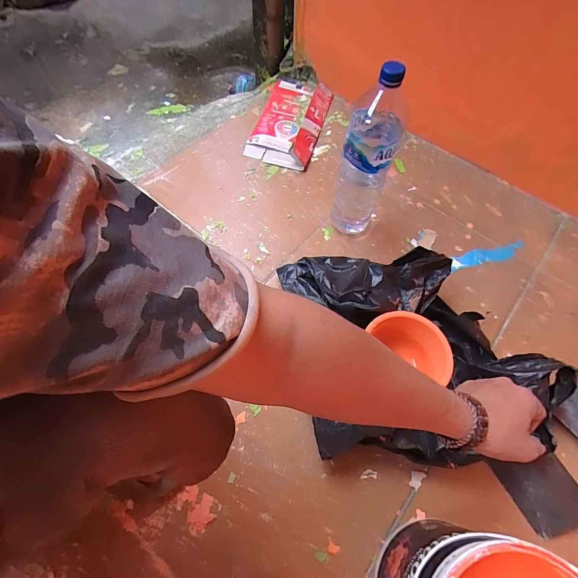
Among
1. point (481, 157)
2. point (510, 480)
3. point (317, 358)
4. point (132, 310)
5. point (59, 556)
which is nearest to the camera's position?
point (132, 310)

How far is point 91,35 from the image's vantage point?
167.4 centimetres

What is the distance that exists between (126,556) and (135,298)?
482mm

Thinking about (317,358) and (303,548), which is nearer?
(317,358)

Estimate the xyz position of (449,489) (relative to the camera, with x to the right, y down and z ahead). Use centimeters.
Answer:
(23.6, 29.6, 47.7)

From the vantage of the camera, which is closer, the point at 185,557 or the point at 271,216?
the point at 185,557

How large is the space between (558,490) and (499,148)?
0.76 m

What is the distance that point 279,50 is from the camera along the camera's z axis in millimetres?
1039

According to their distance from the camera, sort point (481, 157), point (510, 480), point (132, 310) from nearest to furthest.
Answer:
point (132, 310) < point (510, 480) < point (481, 157)

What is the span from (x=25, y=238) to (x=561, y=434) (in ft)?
2.35

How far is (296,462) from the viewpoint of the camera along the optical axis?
1.591 ft

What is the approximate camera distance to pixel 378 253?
67.2 cm

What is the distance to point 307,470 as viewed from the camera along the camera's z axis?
48.1 cm

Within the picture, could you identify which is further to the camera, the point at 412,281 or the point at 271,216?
the point at 271,216

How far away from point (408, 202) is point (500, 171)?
0.31m

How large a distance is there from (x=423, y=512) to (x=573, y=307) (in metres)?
0.50

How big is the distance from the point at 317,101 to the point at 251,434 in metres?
0.85

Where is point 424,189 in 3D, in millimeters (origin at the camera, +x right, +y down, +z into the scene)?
(325, -240, 776)

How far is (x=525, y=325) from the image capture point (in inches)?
24.30

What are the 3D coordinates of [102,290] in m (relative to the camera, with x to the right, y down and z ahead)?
(-0.078, 0.001, 0.135)

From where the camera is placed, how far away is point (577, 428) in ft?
1.71

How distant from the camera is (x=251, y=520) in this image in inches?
17.83

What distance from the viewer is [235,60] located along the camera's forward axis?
4.986ft
